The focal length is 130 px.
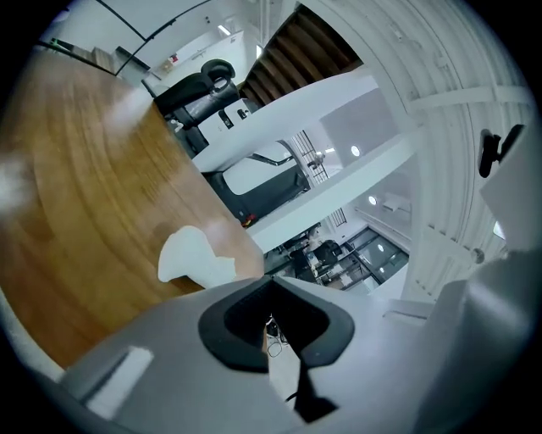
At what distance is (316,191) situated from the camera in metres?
1.033

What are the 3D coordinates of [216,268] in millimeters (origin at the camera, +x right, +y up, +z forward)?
(-110, -106, 233)

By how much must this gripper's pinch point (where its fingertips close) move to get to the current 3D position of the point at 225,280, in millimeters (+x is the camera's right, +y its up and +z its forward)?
(-103, -81, 129)

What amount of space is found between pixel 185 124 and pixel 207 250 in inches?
82.76

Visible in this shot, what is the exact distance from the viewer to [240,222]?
138.9cm

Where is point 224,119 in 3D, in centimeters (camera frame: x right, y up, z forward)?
(-61.6, 127.0, 140.0)

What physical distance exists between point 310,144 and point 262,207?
6.037 m

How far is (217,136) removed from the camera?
1.476 meters

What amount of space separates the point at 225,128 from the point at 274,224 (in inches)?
56.88

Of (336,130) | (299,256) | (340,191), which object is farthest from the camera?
(336,130)

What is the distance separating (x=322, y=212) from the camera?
3.262 ft

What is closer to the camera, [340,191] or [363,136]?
[340,191]

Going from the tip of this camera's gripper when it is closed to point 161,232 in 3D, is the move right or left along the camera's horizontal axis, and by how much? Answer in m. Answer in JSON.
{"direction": "left", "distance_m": 0.216}

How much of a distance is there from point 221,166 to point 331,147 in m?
5.952

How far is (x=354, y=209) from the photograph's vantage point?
251.71 inches

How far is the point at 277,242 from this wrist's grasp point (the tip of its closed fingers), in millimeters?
973

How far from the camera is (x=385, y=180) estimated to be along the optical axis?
4.071m

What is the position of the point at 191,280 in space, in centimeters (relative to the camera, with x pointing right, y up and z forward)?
(-14.9, -12.4, 20.1)

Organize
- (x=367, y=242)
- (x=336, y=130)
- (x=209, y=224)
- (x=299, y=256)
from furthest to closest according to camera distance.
(x=367, y=242)
(x=336, y=130)
(x=299, y=256)
(x=209, y=224)

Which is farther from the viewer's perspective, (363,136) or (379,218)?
(379,218)

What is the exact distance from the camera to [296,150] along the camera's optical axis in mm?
5868

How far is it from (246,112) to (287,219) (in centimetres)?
150.5

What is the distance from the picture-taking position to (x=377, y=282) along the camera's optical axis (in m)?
4.073

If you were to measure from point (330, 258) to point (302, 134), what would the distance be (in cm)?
601.7

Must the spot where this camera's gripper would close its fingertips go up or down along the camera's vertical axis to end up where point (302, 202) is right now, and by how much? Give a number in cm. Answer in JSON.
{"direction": "up", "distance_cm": 15.9}

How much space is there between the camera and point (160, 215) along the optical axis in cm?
21.1

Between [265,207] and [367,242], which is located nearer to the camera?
[265,207]
